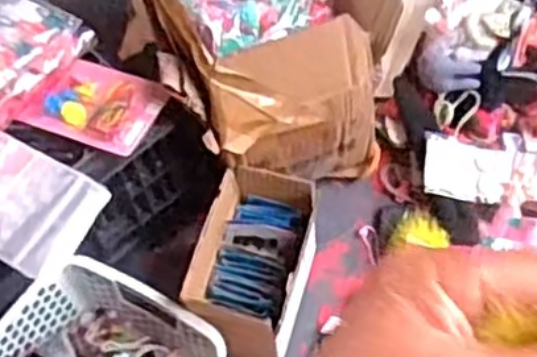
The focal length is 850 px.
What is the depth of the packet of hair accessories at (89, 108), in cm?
73.2
